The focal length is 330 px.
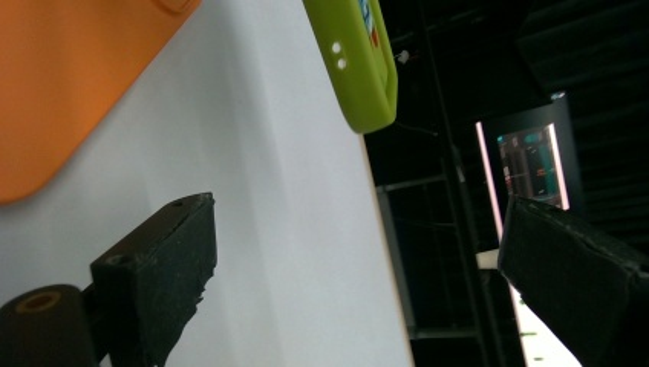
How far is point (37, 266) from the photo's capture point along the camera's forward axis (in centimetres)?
10.0

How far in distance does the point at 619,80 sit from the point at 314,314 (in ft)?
5.199

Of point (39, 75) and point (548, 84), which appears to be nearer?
point (39, 75)

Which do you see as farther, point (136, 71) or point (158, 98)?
point (158, 98)

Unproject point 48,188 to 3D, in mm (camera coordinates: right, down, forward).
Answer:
(-89, 2, 106)

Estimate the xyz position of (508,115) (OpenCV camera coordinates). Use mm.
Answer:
(707, -261, 1268)

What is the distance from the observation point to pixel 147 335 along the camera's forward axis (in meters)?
0.061

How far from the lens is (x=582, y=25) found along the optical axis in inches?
49.83

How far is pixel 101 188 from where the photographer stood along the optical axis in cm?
12.2

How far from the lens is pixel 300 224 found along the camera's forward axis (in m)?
0.254

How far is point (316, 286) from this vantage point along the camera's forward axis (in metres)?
0.257

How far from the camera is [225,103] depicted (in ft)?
0.650

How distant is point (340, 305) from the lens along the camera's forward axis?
0.290 meters

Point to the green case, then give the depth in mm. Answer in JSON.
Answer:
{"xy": [360, 61], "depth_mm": 98}

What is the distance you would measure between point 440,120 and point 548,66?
69.1 centimetres

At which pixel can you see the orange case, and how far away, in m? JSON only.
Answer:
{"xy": [69, 75], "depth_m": 0.107}

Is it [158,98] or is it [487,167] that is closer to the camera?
[158,98]

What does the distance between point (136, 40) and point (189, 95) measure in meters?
0.040
